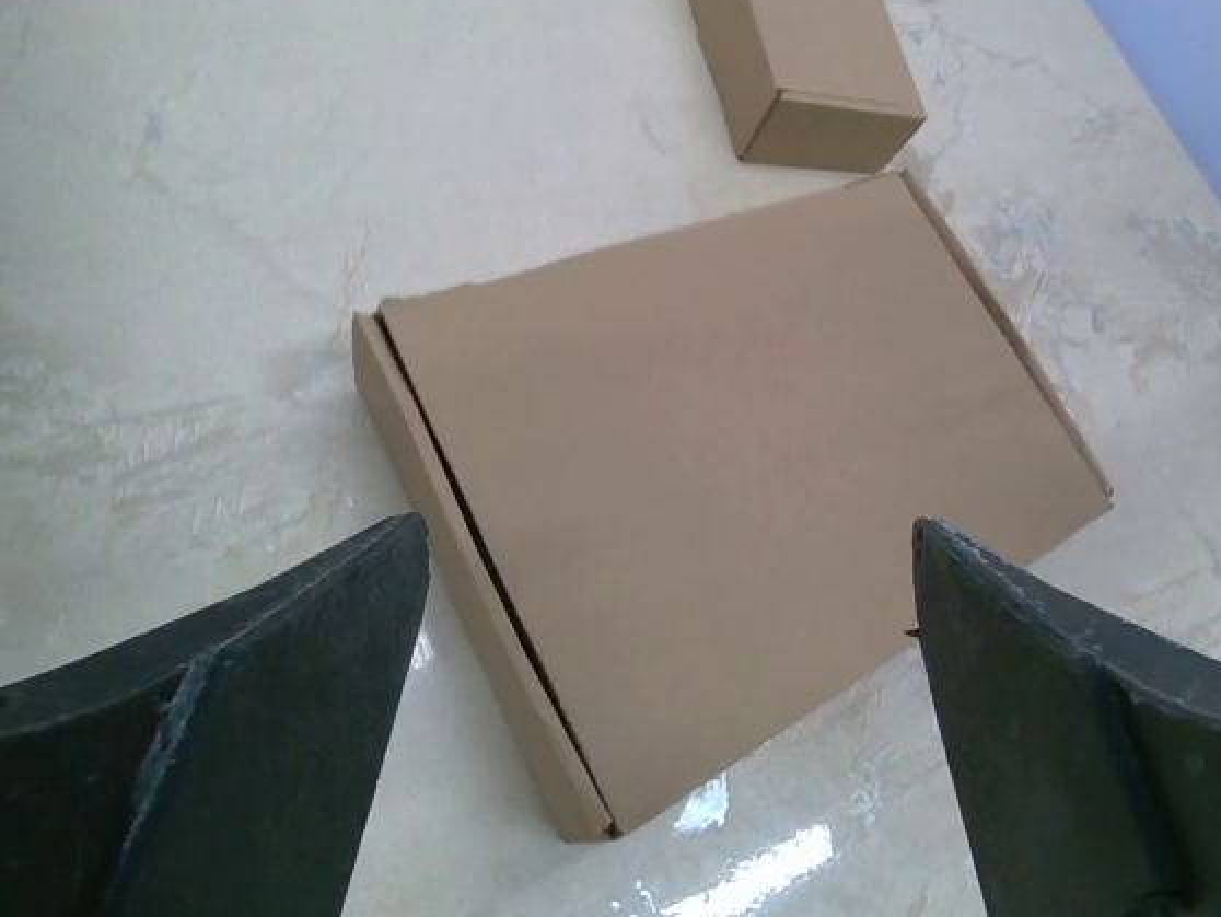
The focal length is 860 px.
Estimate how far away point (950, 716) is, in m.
0.125
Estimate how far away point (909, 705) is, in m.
0.365
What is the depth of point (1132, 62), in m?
0.715
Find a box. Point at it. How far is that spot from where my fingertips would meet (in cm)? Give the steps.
Where the fingertips would meet: pixel (666, 540), depth ≈ 14.8 cm
Box: pixel (672, 447), depth ≈ 30.0 cm
Ahead = object depth − fingertip depth = 30.0 − 14.8 = 15.2 cm
Right of the fingertips ≈ -0.6 cm
Down from the fingertips ≈ -0.7 cm
Distance = √(ahead² + right² + down²) = √(15.2² + (-0.6)² + (-0.7)²) = 15.2 cm
